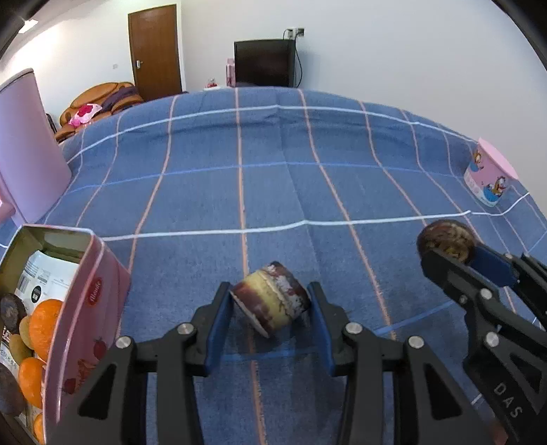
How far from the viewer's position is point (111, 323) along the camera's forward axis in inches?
3.79

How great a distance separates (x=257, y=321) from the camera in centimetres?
8.9

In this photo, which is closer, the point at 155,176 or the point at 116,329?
the point at 116,329

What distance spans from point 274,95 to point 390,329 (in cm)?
28.8

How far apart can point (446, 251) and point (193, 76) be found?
3.969 meters

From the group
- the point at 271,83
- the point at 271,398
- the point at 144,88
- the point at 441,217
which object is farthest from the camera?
the point at 144,88

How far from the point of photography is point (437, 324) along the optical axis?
0.360 ft

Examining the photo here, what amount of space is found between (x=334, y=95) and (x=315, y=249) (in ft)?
0.801

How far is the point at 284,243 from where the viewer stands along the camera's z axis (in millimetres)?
157

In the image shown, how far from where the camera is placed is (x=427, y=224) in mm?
180

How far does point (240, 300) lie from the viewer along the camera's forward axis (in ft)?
0.308

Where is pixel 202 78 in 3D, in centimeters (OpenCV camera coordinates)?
(-105.7, -219.1, 259.9)

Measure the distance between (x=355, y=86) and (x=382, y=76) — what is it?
0.204m

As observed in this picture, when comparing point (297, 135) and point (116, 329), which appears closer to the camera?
point (116, 329)

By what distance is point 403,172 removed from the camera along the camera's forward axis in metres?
0.246

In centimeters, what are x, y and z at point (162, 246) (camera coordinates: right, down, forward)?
(-8.5, 1.7, 14.8)

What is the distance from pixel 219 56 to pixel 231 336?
2.876 meters

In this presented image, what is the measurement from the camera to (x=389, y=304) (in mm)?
124

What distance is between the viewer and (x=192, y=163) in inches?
8.84

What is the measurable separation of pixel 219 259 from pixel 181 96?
0.820ft

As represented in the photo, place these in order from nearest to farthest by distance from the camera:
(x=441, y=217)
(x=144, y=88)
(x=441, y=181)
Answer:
(x=441, y=217) → (x=441, y=181) → (x=144, y=88)

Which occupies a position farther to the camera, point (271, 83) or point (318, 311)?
point (271, 83)

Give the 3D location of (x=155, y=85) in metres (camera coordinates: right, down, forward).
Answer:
(-2.117, -2.533, 2.896)
